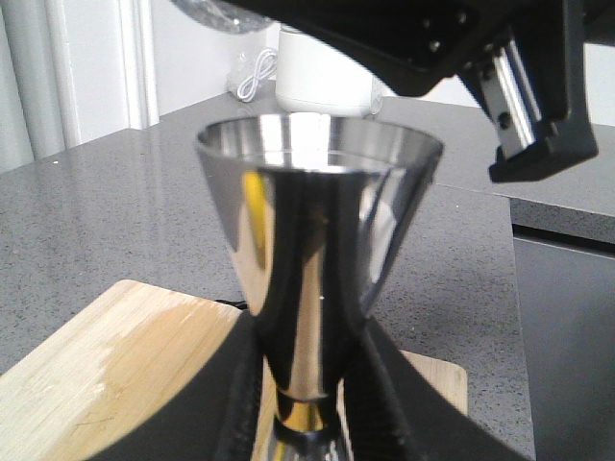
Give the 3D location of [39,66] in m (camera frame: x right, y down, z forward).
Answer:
(-0.358, -0.193, 0.639)

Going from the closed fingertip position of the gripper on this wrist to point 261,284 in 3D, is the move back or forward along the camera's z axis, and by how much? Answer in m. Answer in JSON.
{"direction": "back", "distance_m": 0.026}

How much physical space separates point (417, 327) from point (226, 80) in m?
0.853

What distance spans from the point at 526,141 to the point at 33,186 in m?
0.602

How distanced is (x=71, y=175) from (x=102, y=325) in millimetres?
345

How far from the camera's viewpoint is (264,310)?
0.094 metres

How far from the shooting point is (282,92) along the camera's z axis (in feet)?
3.050

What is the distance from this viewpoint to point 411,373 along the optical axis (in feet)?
0.284

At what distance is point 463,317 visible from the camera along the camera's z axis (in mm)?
407

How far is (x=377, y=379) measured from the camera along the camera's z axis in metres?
0.085

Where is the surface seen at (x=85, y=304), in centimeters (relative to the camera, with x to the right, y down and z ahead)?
(-18.0, 7.6, 38.6)

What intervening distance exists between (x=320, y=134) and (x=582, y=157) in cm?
6.6

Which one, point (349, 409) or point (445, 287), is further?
point (445, 287)

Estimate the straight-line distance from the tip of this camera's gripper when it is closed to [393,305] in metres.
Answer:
0.311

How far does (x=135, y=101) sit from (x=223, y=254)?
1.489ft

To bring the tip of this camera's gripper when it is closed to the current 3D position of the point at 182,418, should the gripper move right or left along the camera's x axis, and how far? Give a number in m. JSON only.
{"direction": "left", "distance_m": 0.018}

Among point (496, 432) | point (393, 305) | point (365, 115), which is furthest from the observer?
point (365, 115)

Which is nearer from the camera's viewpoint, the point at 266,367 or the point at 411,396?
the point at 411,396

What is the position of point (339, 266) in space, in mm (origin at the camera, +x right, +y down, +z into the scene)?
(6, 10, 85)

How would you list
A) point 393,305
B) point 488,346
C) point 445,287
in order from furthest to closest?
point 445,287 → point 393,305 → point 488,346

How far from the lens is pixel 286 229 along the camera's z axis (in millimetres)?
80

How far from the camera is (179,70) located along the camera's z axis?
0.920 meters

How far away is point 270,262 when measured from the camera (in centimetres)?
8.6

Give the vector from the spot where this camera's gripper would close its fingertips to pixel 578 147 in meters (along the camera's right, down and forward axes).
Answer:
(0.067, -0.049, 0.001)

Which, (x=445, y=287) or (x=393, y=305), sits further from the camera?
(x=445, y=287)

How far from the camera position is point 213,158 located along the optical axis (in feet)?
0.261

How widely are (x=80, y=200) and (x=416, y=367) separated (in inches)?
16.92
